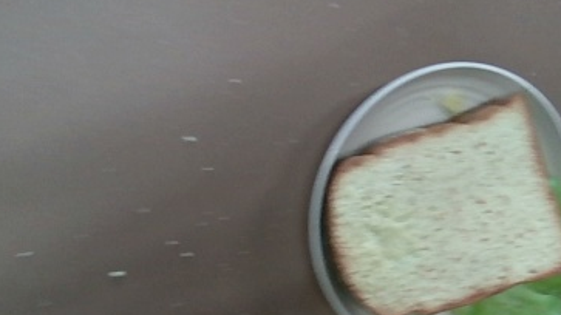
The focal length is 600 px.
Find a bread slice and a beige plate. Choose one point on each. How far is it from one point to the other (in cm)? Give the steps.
Bread slice: pixel (445, 220), depth ≈ 36.3 cm
Beige plate: pixel (414, 98), depth ≈ 38.7 cm
Gap in the image plane ≈ 8.1 cm
Depth gap = 38.7 − 36.3 = 2.4 cm
Straight-line distance = √(gap in the image plane² + depth gap²) = √(8.1² + 2.4²) = 8.4 cm
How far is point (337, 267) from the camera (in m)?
0.394
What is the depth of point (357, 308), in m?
0.405
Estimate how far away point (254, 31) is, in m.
0.353
